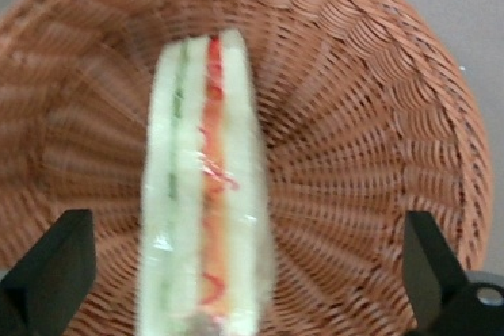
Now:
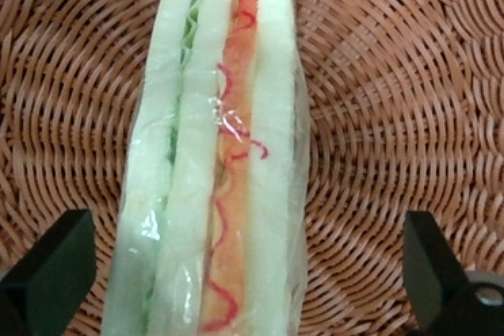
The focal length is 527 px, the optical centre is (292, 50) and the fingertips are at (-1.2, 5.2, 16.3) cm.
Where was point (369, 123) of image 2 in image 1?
[317, 154]
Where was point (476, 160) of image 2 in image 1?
[403, 172]
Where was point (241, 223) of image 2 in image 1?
[222, 234]
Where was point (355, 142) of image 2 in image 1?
[308, 168]
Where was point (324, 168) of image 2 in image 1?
[287, 189]
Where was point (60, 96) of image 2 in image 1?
[82, 156]
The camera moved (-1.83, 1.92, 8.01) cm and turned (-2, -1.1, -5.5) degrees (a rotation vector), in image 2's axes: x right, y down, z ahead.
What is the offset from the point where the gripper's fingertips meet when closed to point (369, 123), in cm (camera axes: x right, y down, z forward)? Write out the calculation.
Match in image 1: (317, 154)
Lens distortion: small
Without the rotation = (317, 154) rotated by (2, 1.1, 5.5) degrees = (318, 138)
Disparity in x = 318 - 369 = -51 px
Pixels from centre = 318 - 292 = 26 px
Depth = (focal length · move right - pixels from centre · move ahead) / disparity = (527 · (-1.83) - 26 · 8.01) / (-51) = (-964.41 - 208.26) / (-51) = -1172.67 / (-51) = 23.0 cm
Right of the camera = (x - centre x) · depth / focal length = (369 - 292) · 23.0 / 527 = 3.4 cm
Down from the camera = (y - centre y) · depth / focal length = (123 - 50) · 23.0 / 527 = 3.2 cm
From the fingertips = (right, down, depth) - fingertips = (3.4, 3.2, 23.0) - (-1.2, 5.2, 16.3) = (4.6, -2.0, 6.7) cm
Between the fingers? no
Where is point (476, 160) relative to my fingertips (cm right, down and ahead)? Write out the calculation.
Match in image 1: (403, 172)
Lens distortion: small
Without the rotation = (403, 172) rotated by (2, 1.1, 5.5) degrees = (401, 164)
Disparity in x = 401 - 476 = -75 px
Pixels from centre = 401 - 292 = 109 px
Depth = (focal length · move right - pixels from centre · move ahead) / disparity = (527 · (-1.83) - 109 · 8.01) / (-75) = (-964.41 - 873.09) / (-75) = -1837.5 / (-75) = 24.5 cm
Right of the camera = (x - centre x) · depth / focal length = (476 - 292) · 24.5 / 527 = 8.6 cm
Down from the camera = (y - centre y) · depth / focal length = (160 - 50) · 24.5 / 527 = 5.1 cm
From the fingertips = (right, down, depth) - fingertips = (8.6, 5.1, 24.5) - (-1.2, 5.2, 16.3) = (9.8, -0.1, 8.2) cm
Between the fingers? no
